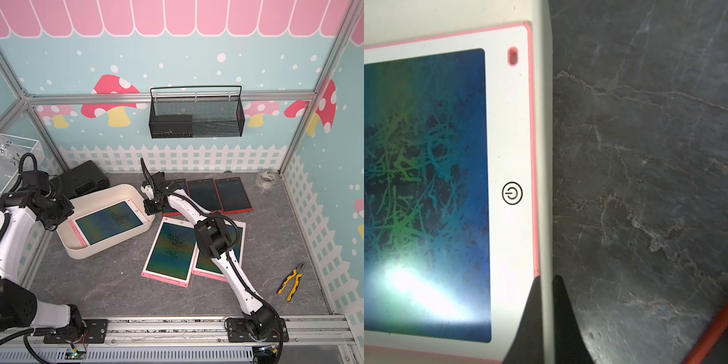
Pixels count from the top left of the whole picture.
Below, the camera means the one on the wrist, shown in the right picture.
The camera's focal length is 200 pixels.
does the writing tablet at (376, 125) fall within 0.3 m of gripper tips

yep

